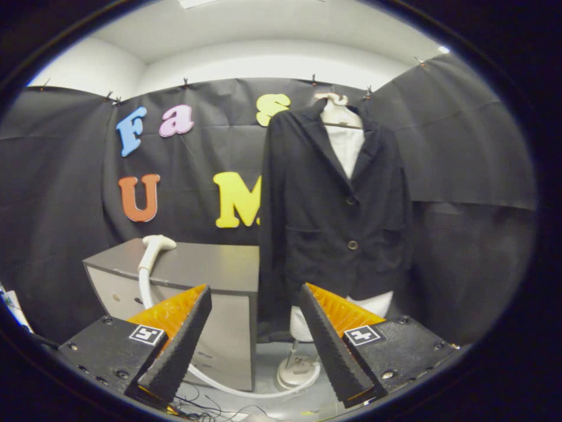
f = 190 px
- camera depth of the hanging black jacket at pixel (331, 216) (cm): 46.9
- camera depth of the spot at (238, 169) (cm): 91.3
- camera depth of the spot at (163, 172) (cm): 85.1
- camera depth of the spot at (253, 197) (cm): 93.5
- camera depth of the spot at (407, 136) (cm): 71.4
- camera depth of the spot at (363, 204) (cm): 48.2
